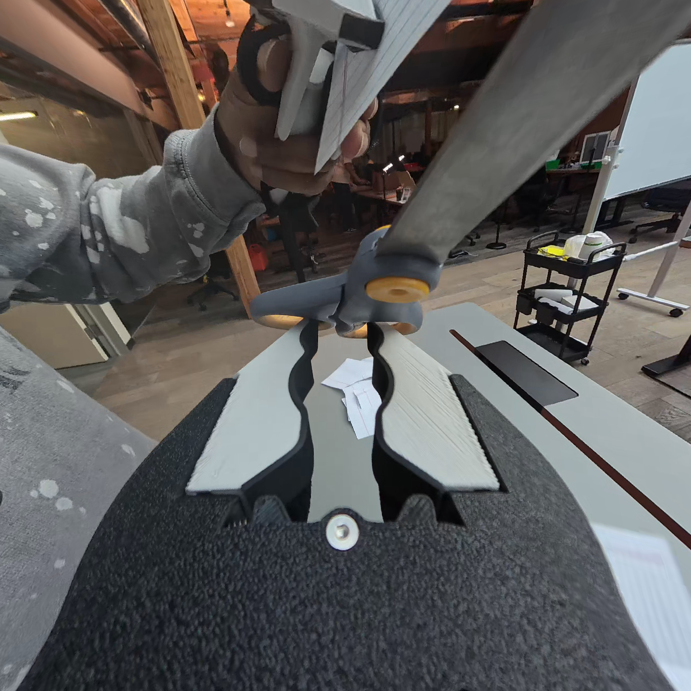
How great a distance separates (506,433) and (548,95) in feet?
0.226

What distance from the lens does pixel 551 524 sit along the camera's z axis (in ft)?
0.186

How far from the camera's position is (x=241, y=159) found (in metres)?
0.223

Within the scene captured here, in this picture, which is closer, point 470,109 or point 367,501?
point 470,109

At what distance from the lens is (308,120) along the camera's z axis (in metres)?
0.173

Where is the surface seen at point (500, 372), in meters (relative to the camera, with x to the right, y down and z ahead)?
(0.402, 0.070, 0.755)

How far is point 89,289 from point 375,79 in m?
0.362

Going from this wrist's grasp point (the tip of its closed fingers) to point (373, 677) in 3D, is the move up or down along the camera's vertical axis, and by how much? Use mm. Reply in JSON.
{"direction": "down", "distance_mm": 57}

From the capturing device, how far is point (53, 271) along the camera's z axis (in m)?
0.287

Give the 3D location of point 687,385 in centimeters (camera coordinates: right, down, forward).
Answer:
(183.3, 21.5, 155.4)

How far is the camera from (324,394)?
2.537 feet

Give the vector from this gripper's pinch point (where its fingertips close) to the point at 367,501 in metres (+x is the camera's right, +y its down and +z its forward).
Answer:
(0.039, 0.294, 0.366)

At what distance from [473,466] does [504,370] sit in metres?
0.784

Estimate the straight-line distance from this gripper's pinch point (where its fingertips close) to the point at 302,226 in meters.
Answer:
0.138

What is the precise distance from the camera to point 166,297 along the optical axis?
3987 mm

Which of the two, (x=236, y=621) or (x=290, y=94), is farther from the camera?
(x=290, y=94)

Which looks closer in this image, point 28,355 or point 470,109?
point 470,109

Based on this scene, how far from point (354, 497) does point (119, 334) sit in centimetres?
305.7

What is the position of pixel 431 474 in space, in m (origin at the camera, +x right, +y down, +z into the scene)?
(0.019, 0.029, 0.065)

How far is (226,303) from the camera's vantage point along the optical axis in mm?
3486

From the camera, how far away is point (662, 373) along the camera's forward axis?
161.3 centimetres

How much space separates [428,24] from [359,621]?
14.3 centimetres

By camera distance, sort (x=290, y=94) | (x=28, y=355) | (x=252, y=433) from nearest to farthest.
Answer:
(x=252, y=433) < (x=290, y=94) < (x=28, y=355)

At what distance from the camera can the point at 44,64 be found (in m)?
2.741

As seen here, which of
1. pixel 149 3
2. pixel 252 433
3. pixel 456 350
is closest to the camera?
pixel 252 433

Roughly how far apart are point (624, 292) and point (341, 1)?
3.146m

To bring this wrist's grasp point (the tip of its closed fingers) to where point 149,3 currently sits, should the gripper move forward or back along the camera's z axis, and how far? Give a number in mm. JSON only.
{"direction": "forward", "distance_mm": 1655}
